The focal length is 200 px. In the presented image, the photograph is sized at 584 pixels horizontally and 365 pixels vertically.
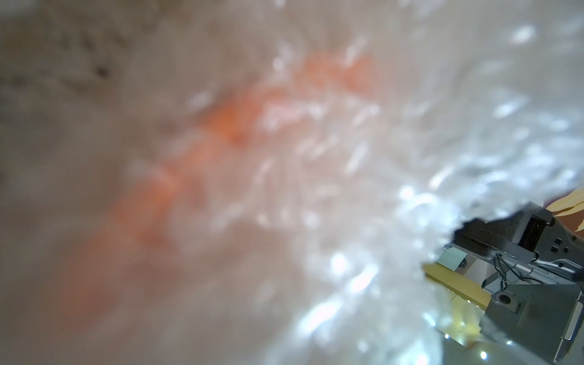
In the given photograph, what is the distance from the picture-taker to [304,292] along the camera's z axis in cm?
4.3

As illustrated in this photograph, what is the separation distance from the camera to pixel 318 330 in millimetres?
44

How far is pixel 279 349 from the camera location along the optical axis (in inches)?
1.64

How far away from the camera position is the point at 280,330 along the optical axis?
0.134ft

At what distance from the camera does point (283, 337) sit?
0.135 feet
